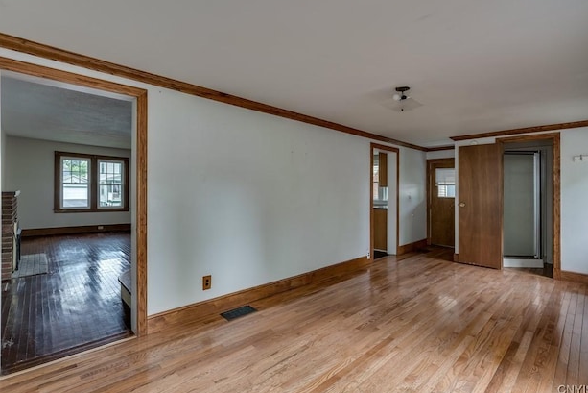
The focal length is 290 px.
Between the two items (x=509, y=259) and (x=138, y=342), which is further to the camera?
(x=509, y=259)

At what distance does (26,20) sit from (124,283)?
2.50 m

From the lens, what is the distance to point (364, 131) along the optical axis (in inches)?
191

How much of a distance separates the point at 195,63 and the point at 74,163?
7.64 meters

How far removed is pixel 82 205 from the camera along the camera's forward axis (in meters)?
8.09

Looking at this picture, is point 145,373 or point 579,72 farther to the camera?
point 579,72

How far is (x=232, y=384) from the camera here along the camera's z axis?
6.28 feet

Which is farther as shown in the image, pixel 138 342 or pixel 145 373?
pixel 138 342

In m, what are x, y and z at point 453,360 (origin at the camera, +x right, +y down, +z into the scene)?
(1.18, 1.22, 2.21)

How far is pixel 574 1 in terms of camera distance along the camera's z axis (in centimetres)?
155

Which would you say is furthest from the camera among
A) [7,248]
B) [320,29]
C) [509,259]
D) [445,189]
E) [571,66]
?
[445,189]

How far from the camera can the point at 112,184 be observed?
860 centimetres

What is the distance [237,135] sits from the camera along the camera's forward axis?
321 centimetres

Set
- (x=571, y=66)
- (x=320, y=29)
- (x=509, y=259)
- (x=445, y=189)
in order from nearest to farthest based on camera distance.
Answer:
(x=320, y=29), (x=571, y=66), (x=509, y=259), (x=445, y=189)

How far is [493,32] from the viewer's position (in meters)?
1.84

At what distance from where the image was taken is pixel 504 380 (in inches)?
78.0

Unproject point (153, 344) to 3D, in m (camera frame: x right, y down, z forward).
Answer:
(-1.15, 1.21, 2.39)

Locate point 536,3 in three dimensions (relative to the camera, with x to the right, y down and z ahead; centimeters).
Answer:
(128, -101, 157)

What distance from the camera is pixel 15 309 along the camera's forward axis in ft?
9.72

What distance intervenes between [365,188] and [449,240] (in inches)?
111

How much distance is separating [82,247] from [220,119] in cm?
520

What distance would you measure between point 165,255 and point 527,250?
573cm

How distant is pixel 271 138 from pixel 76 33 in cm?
207
